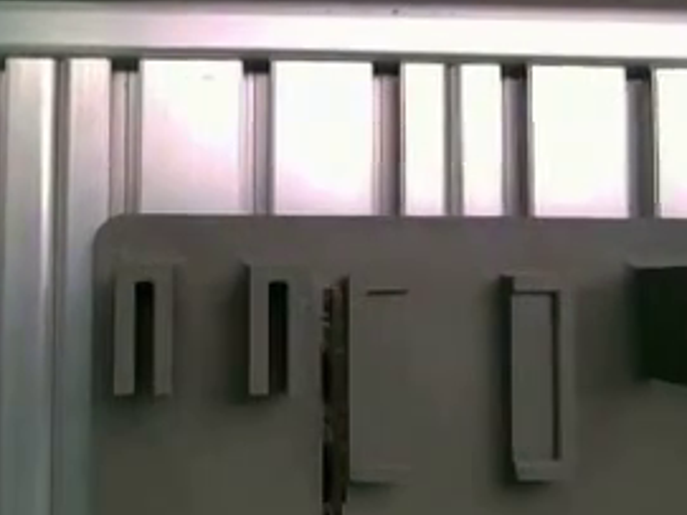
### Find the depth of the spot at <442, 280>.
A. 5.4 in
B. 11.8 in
B

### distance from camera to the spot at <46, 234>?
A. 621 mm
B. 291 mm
B

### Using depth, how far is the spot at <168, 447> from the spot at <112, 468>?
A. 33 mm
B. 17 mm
B

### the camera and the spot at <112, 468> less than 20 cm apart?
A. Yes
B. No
B

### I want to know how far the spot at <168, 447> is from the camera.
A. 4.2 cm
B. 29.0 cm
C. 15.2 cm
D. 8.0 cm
B

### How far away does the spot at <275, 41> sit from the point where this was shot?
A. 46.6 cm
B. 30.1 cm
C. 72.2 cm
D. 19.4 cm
B

